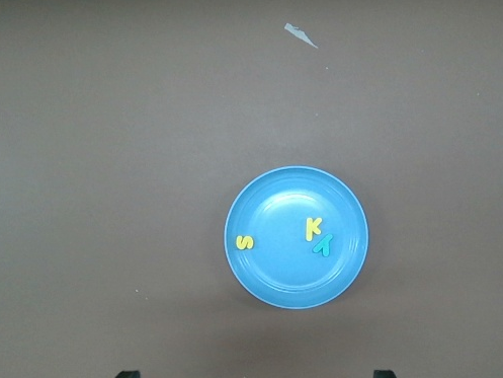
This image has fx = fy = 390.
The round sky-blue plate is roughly 19.9 cm across.
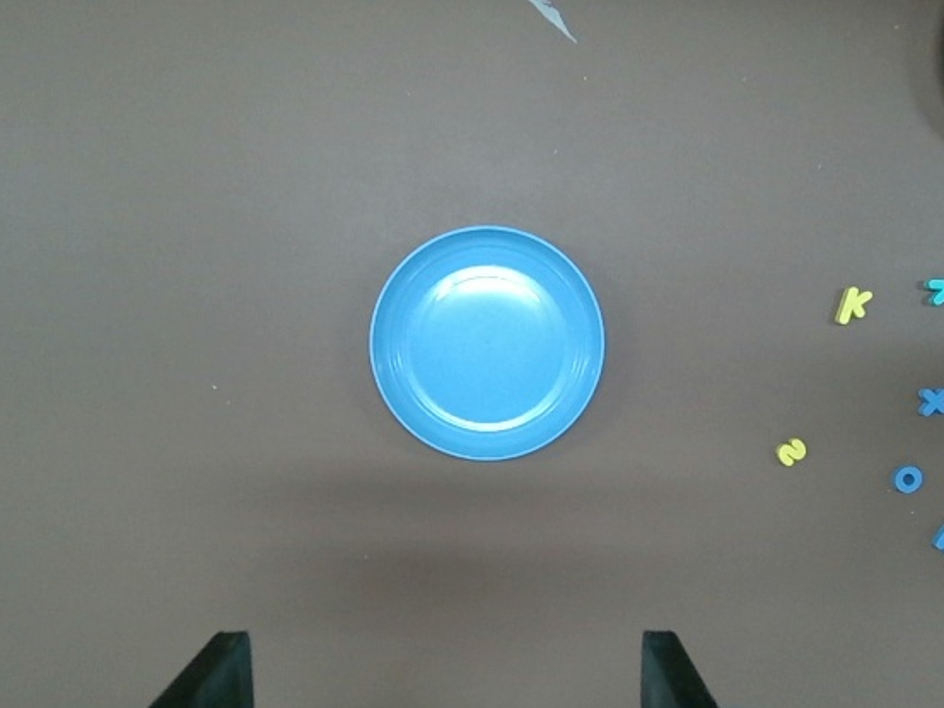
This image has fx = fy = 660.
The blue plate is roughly 19.9 cm across.
